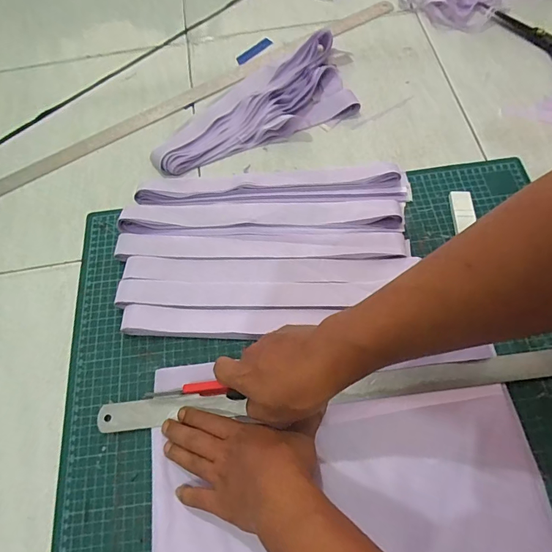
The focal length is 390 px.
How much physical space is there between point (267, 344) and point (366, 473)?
6.48 inches

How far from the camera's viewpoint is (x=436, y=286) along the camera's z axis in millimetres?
255

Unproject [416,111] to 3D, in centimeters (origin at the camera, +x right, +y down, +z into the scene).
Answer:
(21.4, -25.0, 59.1)

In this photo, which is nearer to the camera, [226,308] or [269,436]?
[269,436]

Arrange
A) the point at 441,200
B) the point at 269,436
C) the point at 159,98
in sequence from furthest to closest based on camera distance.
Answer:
the point at 159,98 > the point at 441,200 > the point at 269,436

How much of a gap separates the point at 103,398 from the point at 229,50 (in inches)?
22.26

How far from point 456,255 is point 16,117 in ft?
2.33

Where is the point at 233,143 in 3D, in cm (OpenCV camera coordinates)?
(-6.1, -19.1, 56.1)

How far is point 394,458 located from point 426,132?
0.45m

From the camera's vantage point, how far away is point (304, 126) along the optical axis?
565 mm

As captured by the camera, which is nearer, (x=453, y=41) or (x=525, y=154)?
(x=525, y=154)

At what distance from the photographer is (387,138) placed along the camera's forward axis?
565mm

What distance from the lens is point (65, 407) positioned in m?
0.43

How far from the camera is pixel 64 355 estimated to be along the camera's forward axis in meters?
0.46

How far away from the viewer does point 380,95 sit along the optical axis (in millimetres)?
596

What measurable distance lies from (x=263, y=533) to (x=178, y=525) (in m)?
0.14

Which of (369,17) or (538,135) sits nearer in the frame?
(538,135)

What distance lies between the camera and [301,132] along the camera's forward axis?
1.856 ft

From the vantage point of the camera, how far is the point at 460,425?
38.8 cm

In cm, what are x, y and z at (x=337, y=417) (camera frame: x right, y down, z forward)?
(6.4, 14.6, 40.1)

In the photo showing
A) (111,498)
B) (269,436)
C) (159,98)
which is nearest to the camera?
(269,436)

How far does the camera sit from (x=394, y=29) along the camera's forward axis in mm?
652

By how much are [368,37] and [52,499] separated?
773mm
